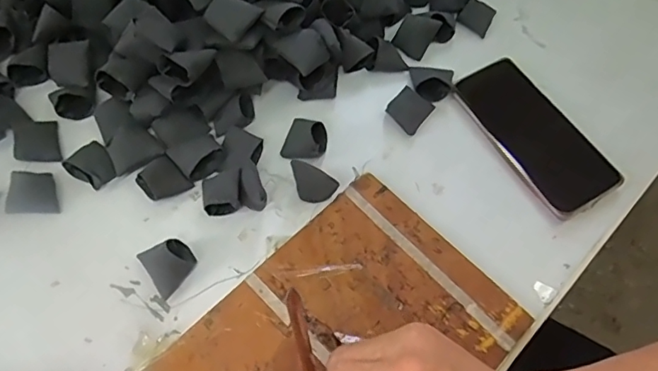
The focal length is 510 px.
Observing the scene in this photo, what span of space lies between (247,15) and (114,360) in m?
0.29

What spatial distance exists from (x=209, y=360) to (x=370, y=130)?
24.2 cm

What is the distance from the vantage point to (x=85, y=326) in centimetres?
38.8

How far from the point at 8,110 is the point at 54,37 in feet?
0.26

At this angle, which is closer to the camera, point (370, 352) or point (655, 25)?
point (370, 352)

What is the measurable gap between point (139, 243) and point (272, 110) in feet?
0.55

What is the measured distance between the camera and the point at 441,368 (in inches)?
9.01

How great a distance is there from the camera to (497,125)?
54.8 cm

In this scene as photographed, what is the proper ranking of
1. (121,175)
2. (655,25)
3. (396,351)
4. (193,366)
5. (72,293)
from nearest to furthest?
(396,351) < (193,366) < (72,293) < (121,175) < (655,25)

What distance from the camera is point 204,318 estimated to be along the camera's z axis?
0.38m

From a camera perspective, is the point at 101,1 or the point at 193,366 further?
the point at 101,1

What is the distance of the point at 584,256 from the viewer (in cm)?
42.4

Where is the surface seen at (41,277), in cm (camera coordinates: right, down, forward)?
(-22.8, 7.3, 40.6)

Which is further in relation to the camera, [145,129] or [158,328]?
[145,129]

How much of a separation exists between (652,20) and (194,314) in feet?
1.81

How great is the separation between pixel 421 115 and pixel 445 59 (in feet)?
0.32

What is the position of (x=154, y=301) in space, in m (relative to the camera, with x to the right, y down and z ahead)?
(-0.135, 0.090, 0.397)

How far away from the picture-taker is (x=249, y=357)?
37.0 centimetres

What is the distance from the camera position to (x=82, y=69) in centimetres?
46.1

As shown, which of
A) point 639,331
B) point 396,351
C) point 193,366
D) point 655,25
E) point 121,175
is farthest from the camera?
point 639,331

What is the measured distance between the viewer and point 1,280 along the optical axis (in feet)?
1.33

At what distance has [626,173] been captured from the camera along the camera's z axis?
1.492ft

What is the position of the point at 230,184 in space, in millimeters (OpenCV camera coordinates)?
(-79, -1, 409)
